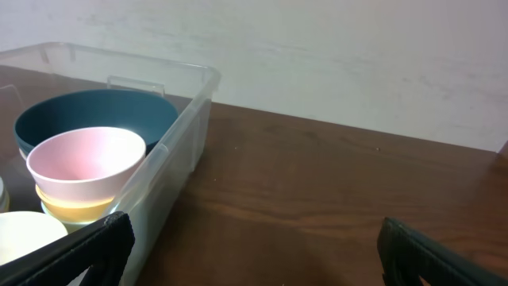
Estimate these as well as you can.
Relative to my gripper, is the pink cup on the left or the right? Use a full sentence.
To bring the tool in line with the pink cup, nudge it left.
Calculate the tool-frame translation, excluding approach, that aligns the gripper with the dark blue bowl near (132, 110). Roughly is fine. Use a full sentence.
The in-plane displacement from the gripper axis to the dark blue bowl near (132, 110) amounts to 17 cm left and 4 cm down.
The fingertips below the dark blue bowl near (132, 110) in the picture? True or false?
True.
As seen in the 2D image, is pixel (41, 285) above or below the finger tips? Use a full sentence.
In the 2D image, pixel (41, 285) is below the finger tips.
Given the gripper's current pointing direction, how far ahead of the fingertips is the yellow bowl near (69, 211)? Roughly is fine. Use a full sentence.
The axial distance from the jaws to the yellow bowl near (69, 211) is 6 cm.
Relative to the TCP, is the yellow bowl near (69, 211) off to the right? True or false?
False
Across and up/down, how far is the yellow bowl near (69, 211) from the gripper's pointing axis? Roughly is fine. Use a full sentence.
In the tool frame, pointing the fingers straight at the yellow bowl near (69, 211) calls for a shift of 12 cm left and 4 cm down.
